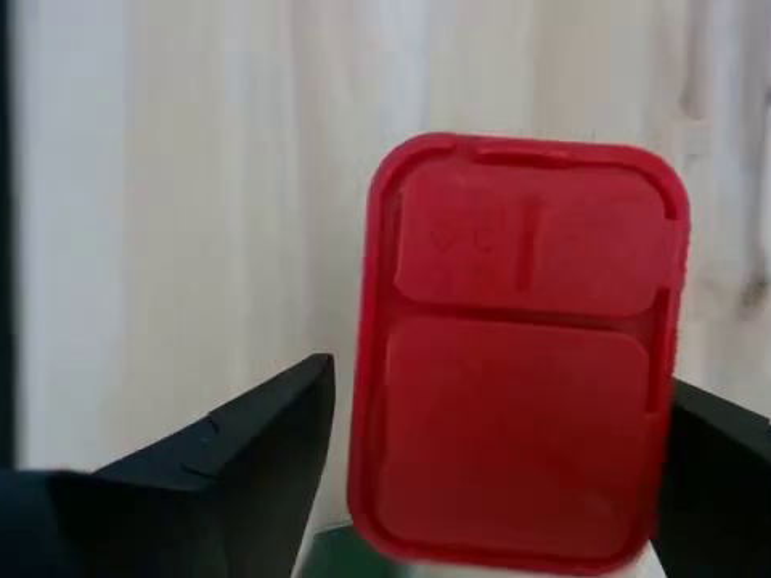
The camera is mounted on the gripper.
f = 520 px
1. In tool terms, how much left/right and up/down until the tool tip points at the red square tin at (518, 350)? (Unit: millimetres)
7 millimeters to the right, 20 millimeters up.
